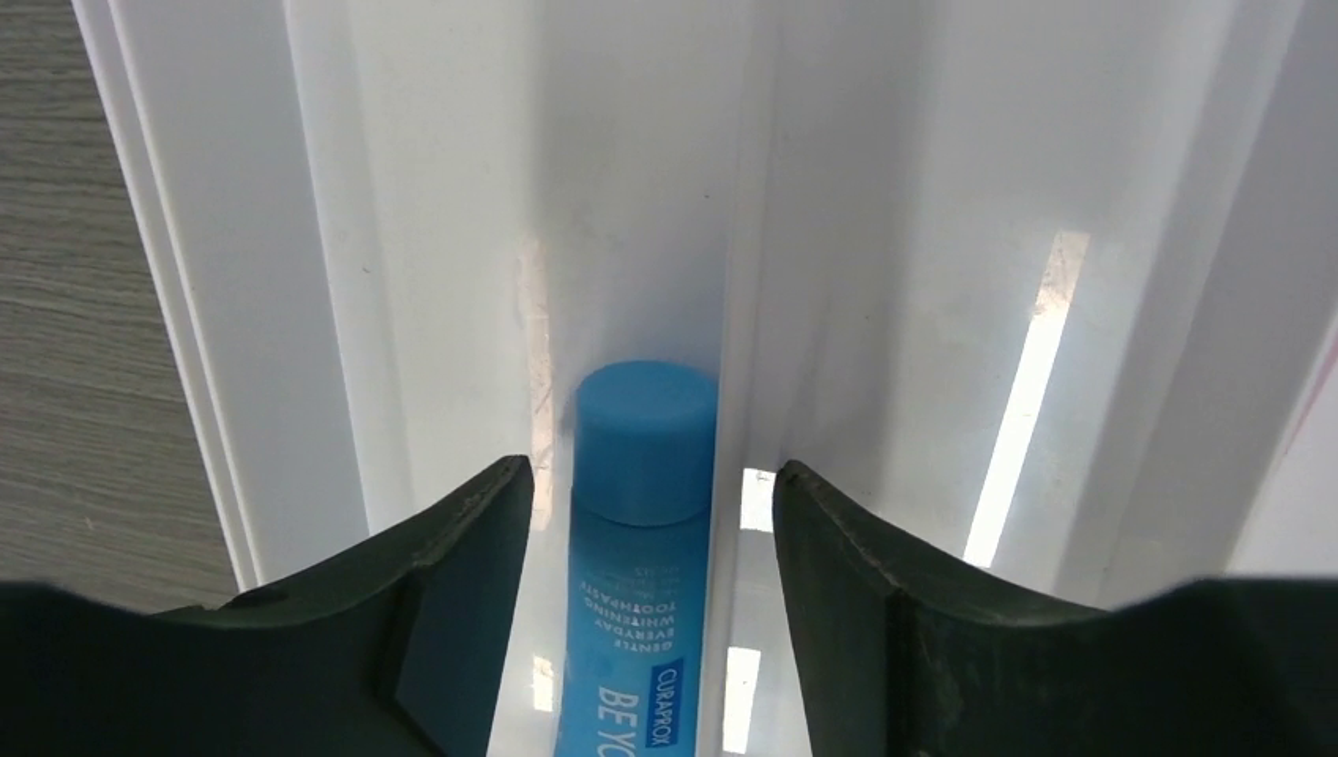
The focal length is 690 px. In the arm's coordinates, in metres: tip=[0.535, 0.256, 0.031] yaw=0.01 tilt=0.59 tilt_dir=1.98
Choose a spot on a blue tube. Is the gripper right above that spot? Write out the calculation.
Blue tube: pixel (642, 401)
Where the gripper would land: (646, 469)
Gap right in the image ~ 0.002 m
Gap up in the image ~ 0.021 m
Image right, in the arm's axes = (cos(yaw), sin(yaw)) = (cos(0.01), sin(0.01)) = (1.000, 0.010)
Image up, in the arm's axes = (-sin(yaw), cos(yaw)) = (-0.010, 1.000)
Move = gap right * image right + gap up * image up = 0.002 * (1.000, 0.010) + 0.021 * (-0.010, 1.000) = (0.002, 0.021) m
Target = tip + move = (0.535, 0.256) + (0.002, 0.021) = (0.537, 0.277) m
Length of the move = sqrt(0.002**2 + 0.021**2) = 0.021 m
Lined up (within 0.02 m)? 0.021 >= 0.02, so no
